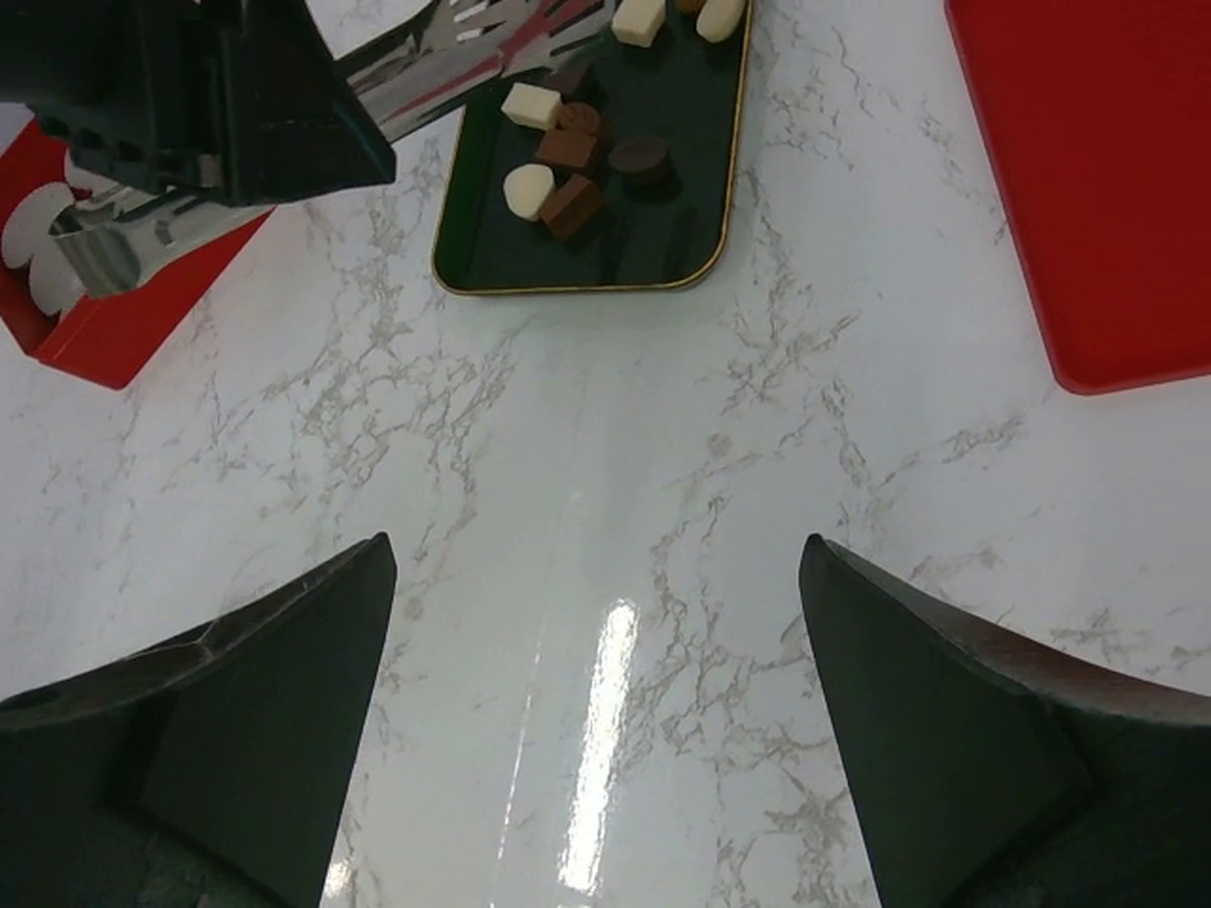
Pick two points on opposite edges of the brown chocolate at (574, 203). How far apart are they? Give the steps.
Actual span ≈ 3.7 cm
Opposite edges: (549, 228), (595, 183)
Span in the image = √((595 − 549)² + (228 − 183)²) = 64 px
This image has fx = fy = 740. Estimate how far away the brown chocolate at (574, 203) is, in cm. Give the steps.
Distance = focal length × actual span / span in the image = 740 × 3.7 / 64 = 42.8 cm
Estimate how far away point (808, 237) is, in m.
0.396
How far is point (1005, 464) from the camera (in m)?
0.334
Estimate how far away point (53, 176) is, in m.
0.608
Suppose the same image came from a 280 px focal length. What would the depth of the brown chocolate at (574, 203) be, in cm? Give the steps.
Distance = focal length × actual span / span in the image = 280 × 3.7 / 64 = 16.2 cm
